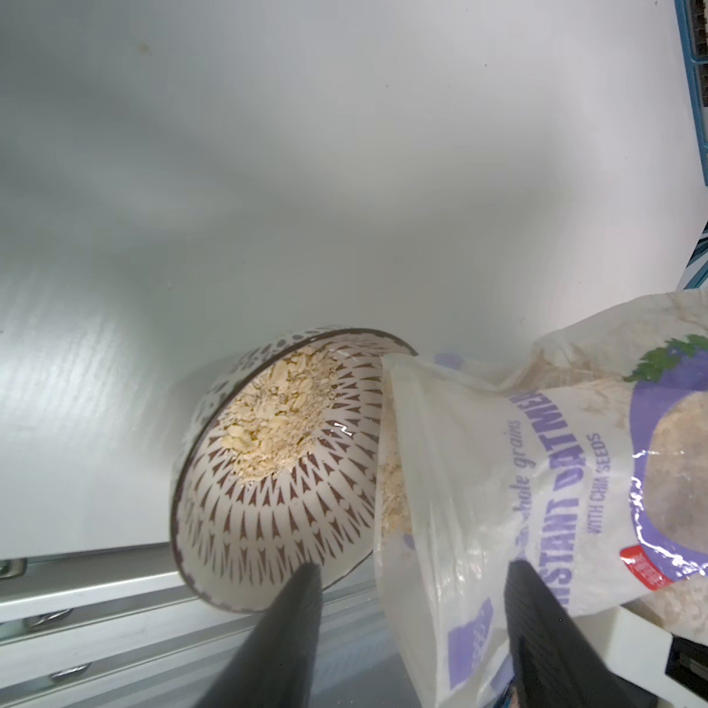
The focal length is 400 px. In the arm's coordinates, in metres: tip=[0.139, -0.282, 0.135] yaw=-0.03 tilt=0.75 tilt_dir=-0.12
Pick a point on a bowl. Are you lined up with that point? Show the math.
Bowl: at (253, 524)
Where the gripper would land, going straight down: (222, 369)
Gap right in the image ≈ -0.010 m (measured parallel to the ground, though from here the point appears right of the landing spot)
Gap up in the image ≈ -0.058 m
Image right, in the arm's axes = (cos(yaw), sin(yaw)) = (cos(-0.03), sin(-0.03)) = (1.000, -0.030)
Image up, in the arm's axes = (-sin(yaw), cos(yaw)) = (0.030, 1.000)
Move = gap right × image right + gap up × image up = -0.010 × (1.000, -0.030) + (-0.058) × (0.030, 1.000) = (-0.012, -0.058) m
Target = tip + move = (0.139, -0.282) + (-0.012, -0.058) = (0.127, -0.340) m
Length of the move = √((-0.012)² + (-0.058)²) = 0.059 m
Lined up (within 0.02 m)? 0.059 ≥ 0.02, so no
